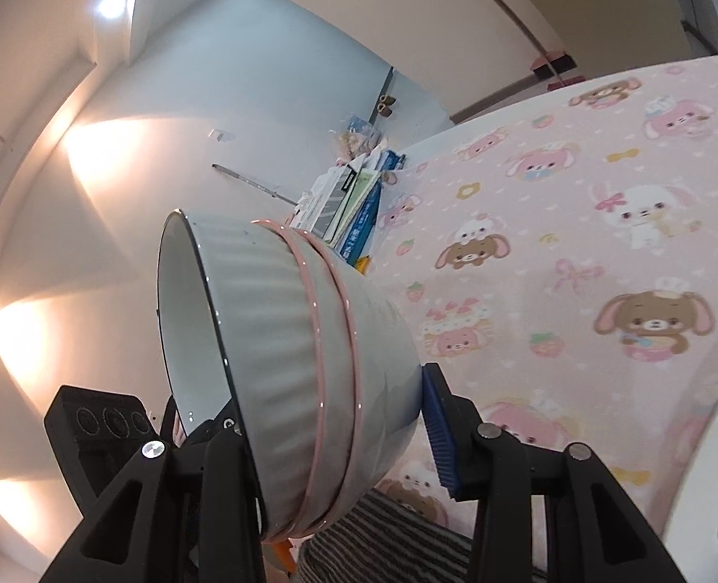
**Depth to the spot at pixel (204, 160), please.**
~202 cm

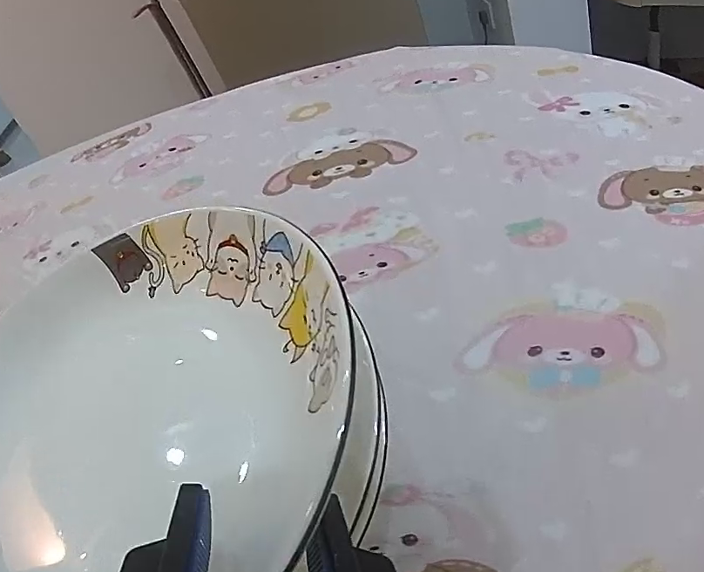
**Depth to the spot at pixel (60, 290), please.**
~20 cm

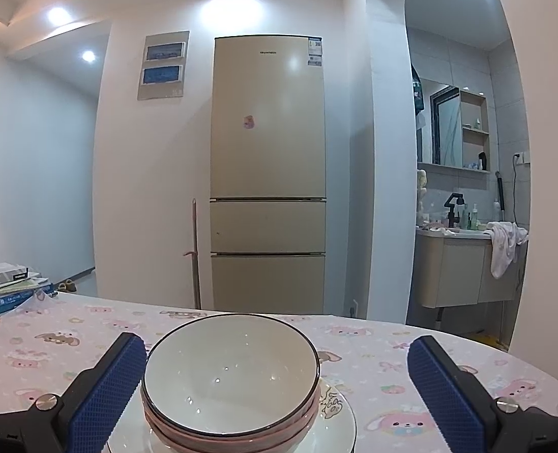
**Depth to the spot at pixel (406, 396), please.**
~31 cm

